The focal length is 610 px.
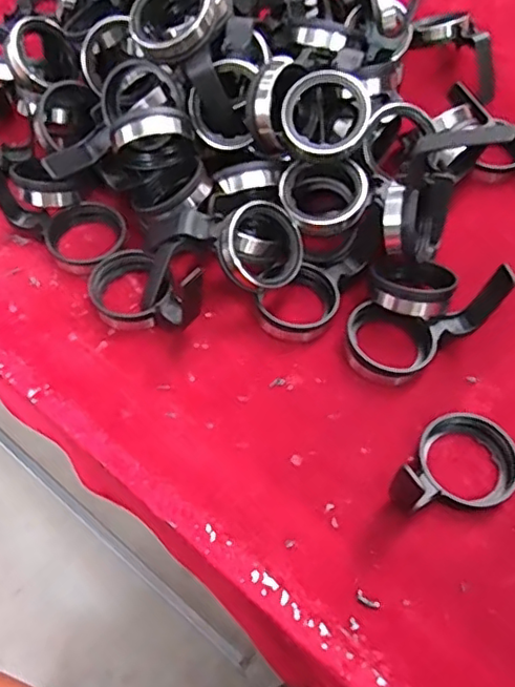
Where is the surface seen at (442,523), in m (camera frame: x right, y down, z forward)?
(0.131, 0.129, 0.443)

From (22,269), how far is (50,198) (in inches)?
2.69

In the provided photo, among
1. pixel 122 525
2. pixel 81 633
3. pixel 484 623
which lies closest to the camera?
pixel 484 623

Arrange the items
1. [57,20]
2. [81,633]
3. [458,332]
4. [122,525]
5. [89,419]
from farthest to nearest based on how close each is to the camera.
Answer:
1. [122,525]
2. [81,633]
3. [57,20]
4. [458,332]
5. [89,419]

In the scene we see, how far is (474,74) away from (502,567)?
1.688ft

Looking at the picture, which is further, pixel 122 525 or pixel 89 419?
pixel 122 525

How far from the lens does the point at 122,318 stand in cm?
49.3

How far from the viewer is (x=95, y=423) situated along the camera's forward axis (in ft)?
1.50

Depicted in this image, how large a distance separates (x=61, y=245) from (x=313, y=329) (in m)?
0.24

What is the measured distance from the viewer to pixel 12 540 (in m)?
1.03

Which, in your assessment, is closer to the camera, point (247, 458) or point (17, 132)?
point (247, 458)

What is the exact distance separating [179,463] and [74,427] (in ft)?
0.28

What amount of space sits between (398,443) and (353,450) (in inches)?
1.36

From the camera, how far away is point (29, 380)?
1.540ft

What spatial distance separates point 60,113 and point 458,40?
0.42 m

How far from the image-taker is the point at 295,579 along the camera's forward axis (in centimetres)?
41.3

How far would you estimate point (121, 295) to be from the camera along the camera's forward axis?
0.52 meters

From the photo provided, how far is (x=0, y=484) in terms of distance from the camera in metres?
1.10

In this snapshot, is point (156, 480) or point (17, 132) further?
point (17, 132)

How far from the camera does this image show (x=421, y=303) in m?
0.50

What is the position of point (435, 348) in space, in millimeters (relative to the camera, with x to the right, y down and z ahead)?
(140, 4, 496)

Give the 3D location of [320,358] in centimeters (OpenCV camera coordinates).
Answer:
(5.1, 1.3, 50.5)

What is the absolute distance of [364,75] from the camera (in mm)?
531
